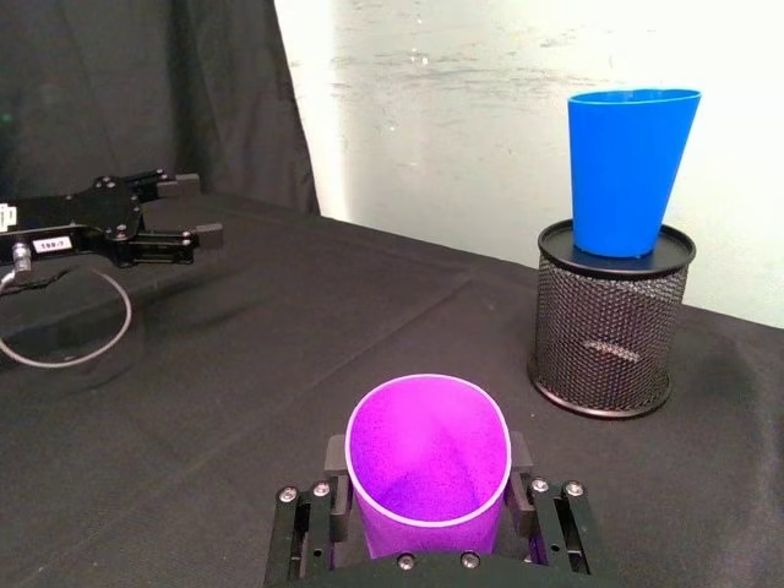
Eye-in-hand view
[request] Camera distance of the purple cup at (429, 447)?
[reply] Roughly 17 centimetres from the viewpoint.
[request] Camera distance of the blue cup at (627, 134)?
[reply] Roughly 22 centimetres from the viewpoint.
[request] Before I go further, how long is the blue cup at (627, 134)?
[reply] It measures roughly 9 centimetres.
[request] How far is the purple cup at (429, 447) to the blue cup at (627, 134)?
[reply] 17 centimetres or so.
